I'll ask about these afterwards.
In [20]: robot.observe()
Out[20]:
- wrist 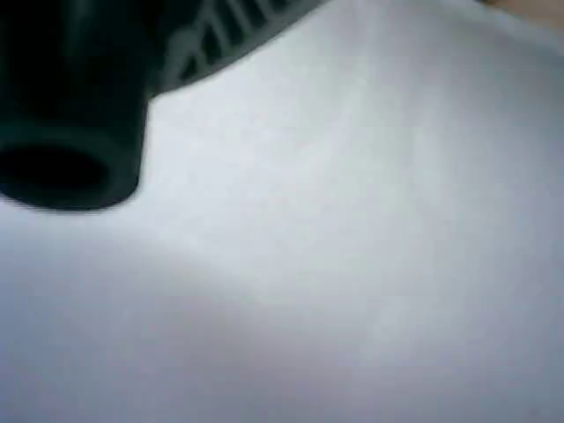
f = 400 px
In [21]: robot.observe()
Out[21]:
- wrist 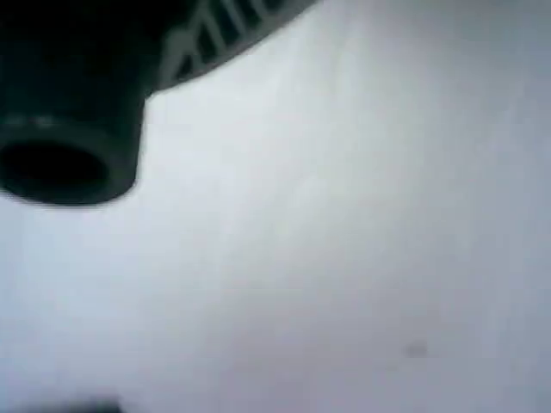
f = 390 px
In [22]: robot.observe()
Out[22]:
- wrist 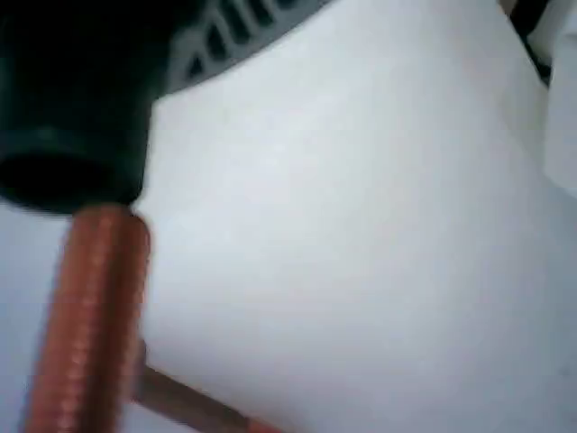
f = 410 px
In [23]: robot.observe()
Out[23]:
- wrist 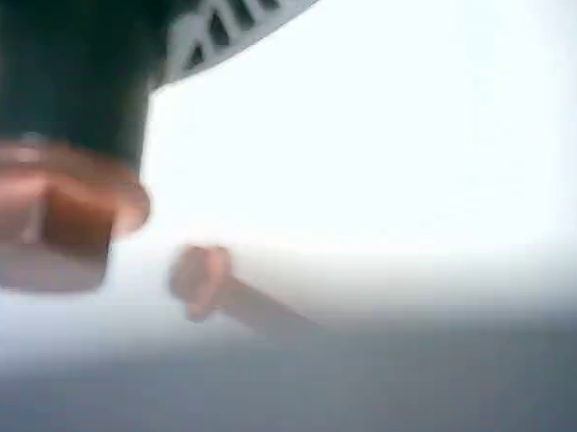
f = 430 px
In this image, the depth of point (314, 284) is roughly 25.0 cm.
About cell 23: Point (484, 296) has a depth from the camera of 24.2 cm.
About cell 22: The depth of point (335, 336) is 21.1 cm.
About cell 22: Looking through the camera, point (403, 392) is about 21.1 cm away.
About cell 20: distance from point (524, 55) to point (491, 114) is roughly 2.3 cm
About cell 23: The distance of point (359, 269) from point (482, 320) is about 7.0 cm.
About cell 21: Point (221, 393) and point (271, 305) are 6.2 cm apart.
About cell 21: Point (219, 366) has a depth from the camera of 25.1 cm.
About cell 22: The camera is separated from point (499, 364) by 20.4 cm.
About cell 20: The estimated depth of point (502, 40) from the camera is 14.2 cm.
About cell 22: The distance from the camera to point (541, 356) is 20.2 cm.
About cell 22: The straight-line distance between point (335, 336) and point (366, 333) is 1.6 cm.
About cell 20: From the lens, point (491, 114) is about 15.4 cm away.
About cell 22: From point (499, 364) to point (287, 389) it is 10.7 cm.
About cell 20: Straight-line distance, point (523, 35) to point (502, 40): 0.7 cm.
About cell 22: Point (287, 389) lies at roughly 21.5 cm from the camera.
